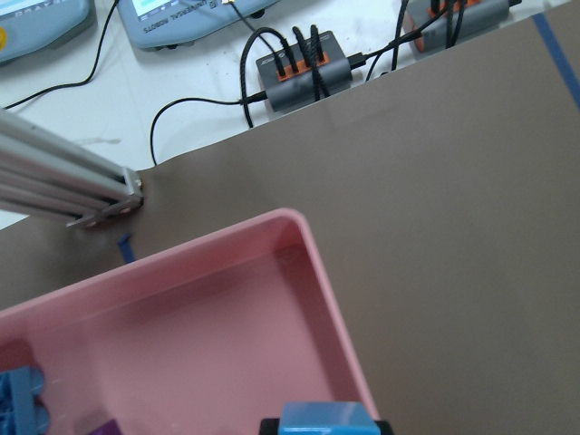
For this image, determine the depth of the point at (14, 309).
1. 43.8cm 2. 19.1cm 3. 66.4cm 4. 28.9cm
4
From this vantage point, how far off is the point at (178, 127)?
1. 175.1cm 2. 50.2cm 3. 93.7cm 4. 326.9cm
2
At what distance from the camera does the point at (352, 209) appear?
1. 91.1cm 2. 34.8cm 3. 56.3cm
2
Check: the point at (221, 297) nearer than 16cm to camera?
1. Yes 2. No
2
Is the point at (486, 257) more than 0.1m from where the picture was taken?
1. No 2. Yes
2
